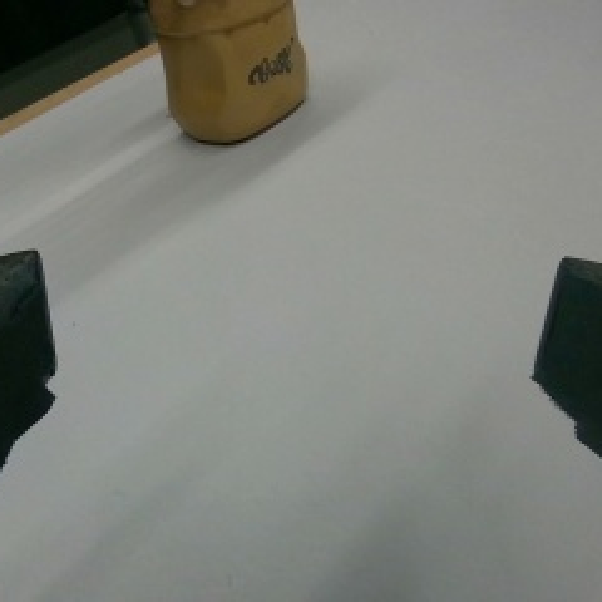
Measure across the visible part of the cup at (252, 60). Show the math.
Physical size ≈ 7.7 cm
Edge pixels: (167, 77), (303, 51)
Size in pixels = √((303 - 167)² + (77 - 51)²) = 138 px
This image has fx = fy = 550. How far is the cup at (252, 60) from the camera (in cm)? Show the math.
Distance = focal length × physical size / size in pixels = 550 × 7.7 / 138 = 30.7 cm
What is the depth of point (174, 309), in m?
0.22
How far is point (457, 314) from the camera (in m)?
0.18
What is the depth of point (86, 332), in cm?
21.7
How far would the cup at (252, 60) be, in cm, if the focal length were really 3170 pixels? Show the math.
Distance = focal length × physical size / size in pixels = 3170 × 7.7 / 138 = 176.9 cm
